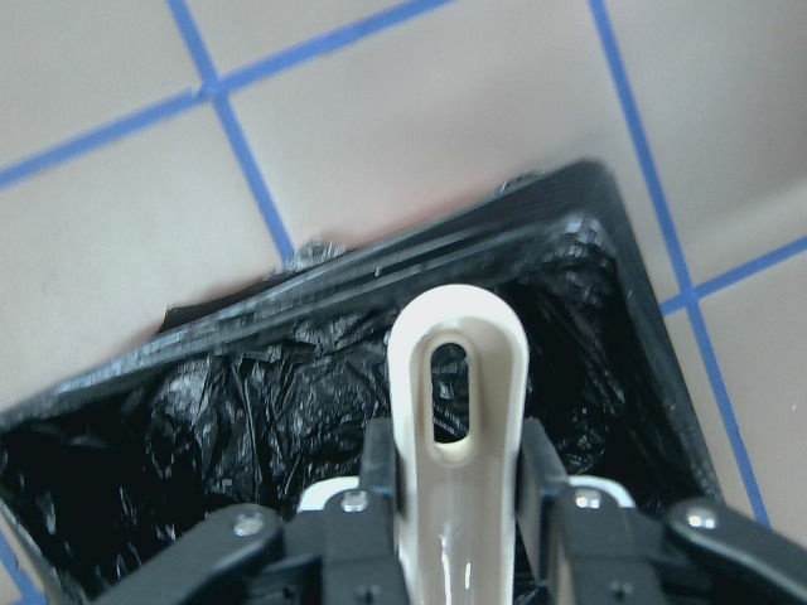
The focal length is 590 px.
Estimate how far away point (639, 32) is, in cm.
37.6
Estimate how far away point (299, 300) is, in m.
0.277
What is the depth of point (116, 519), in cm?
34.5
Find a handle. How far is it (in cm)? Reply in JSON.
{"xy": [458, 507], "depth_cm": 15.7}
